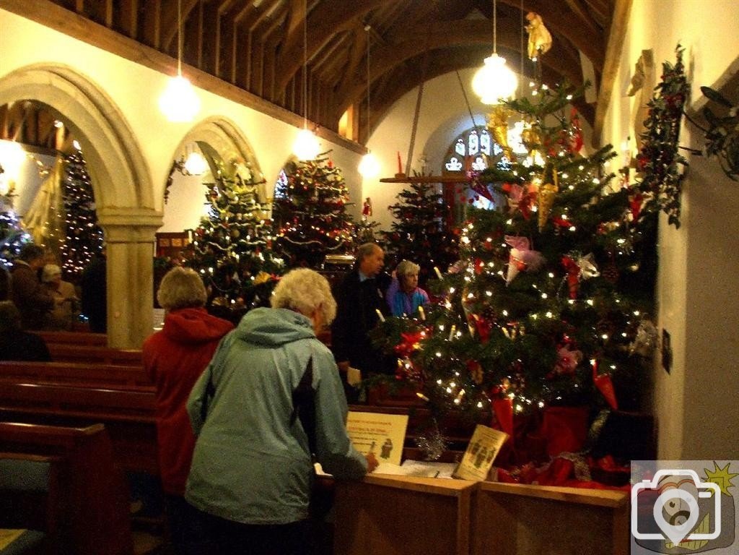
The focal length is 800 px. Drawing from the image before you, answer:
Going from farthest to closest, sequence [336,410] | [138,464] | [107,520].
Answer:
1. [138,464]
2. [107,520]
3. [336,410]

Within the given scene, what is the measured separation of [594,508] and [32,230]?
11.3 m

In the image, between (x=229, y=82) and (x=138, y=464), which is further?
(x=229, y=82)

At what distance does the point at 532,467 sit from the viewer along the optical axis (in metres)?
3.11

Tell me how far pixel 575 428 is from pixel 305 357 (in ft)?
4.50

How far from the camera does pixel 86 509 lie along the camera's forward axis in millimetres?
3344

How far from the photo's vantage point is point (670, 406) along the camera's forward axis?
2973 millimetres

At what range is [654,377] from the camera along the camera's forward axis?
3.62 meters

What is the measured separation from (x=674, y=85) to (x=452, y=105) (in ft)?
45.0

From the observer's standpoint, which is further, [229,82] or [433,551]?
[229,82]

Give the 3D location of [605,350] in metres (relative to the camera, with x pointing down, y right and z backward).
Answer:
(0.31, 1.01, -3.43)

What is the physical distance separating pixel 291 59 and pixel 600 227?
28.2 ft

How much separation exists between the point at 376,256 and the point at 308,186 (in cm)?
611

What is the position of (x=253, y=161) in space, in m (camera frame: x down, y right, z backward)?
(-1.53, -1.53, -10.59)

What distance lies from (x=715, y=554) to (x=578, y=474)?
0.62 m

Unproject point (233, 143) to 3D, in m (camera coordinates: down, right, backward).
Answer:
(-1.73, -1.76, -10.36)

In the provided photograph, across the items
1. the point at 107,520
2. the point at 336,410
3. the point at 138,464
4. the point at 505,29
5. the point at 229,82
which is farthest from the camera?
the point at 505,29

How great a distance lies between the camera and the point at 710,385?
269cm

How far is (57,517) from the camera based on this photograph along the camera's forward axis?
10.4ft

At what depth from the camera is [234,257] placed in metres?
8.35

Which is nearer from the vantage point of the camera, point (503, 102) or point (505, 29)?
point (503, 102)

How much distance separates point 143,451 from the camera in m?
4.08

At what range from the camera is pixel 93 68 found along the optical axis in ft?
23.8
